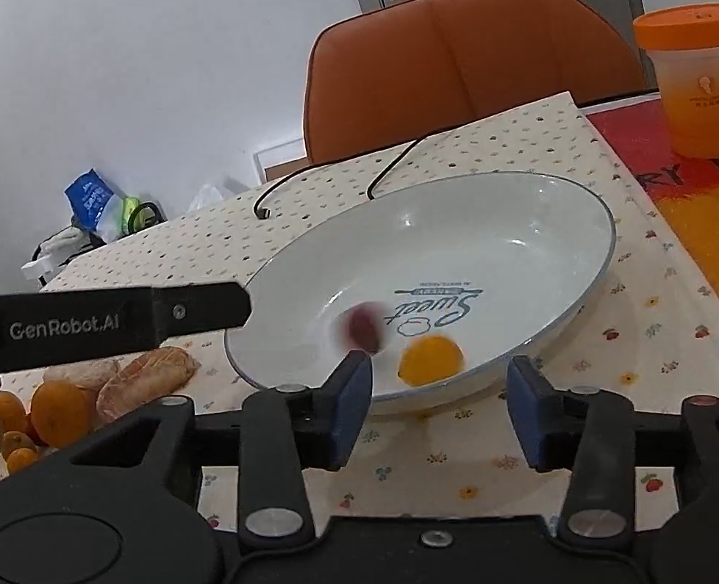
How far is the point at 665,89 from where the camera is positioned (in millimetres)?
338

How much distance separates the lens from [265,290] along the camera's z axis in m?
0.323

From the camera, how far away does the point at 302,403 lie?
10.1 centimetres

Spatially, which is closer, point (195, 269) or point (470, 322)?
point (470, 322)

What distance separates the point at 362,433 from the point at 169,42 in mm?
1873

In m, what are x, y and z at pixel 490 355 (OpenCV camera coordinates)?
(0.059, 0.030, 0.245)

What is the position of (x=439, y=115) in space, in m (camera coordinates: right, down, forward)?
(0.105, -0.238, 0.711)

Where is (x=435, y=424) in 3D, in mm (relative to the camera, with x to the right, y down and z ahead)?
(31, 57, 230)

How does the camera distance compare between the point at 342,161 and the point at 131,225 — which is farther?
the point at 131,225

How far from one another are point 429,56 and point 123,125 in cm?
159.5

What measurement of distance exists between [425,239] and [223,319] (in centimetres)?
20.0

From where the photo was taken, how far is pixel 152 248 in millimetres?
608

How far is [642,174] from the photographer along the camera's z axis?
1.171 ft

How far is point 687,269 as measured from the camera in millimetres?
240

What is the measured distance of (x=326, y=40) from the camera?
68.9cm

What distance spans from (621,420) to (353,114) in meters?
0.643

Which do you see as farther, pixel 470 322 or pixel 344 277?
pixel 344 277

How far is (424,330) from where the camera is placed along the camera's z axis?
28.2 centimetres

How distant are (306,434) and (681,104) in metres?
0.371

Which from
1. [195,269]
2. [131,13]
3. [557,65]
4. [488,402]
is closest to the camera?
[488,402]

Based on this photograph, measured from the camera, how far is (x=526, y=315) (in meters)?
0.258

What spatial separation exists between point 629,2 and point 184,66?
1.528m

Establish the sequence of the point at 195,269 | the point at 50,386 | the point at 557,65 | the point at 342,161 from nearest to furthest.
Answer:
the point at 50,386 → the point at 195,269 → the point at 342,161 → the point at 557,65
